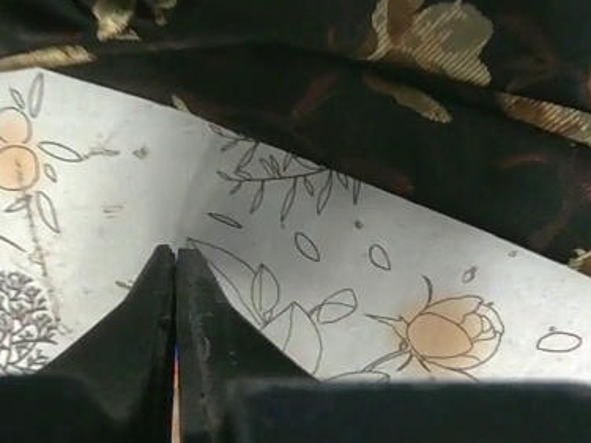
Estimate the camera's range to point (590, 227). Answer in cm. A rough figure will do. 14
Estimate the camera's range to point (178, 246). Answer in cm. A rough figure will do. 15
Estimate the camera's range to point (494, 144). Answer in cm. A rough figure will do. 14
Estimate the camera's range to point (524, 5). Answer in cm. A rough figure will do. 13
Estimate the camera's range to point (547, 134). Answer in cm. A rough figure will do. 14
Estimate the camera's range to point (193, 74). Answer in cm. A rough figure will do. 14
